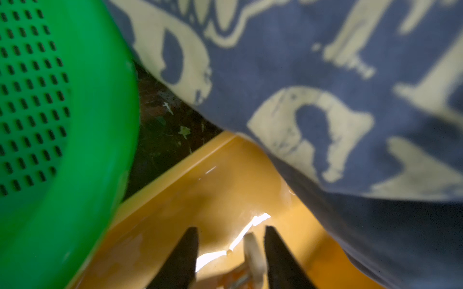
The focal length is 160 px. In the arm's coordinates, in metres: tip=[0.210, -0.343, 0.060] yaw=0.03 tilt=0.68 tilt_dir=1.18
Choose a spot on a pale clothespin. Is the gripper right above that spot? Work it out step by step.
Pale clothespin: at (252, 252)
Going straight down, the gripper lands at: (214, 216)
Error right in the image ≈ 0.009 m
Error up in the image ≈ -0.005 m
Image right, in the arm's axes = (cos(yaw), sin(yaw)) = (cos(0.03), sin(0.03)) = (1.000, 0.030)
Image up, in the arm's axes = (-sin(yaw), cos(yaw)) = (-0.030, 1.000)
Move = error right * image right + error up * image up = 0.009 * (1.000, 0.030) + (-0.005) * (-0.030, 1.000) = (0.009, -0.005) m
Target = tip + move = (0.210, -0.343) + (0.009, -0.005) = (0.219, -0.348) m
Distance to move = sqrt(0.009^2 + (-0.005)^2) = 0.010 m
Lined up (within 0.02 m)? 0.010 < 0.02, so yes
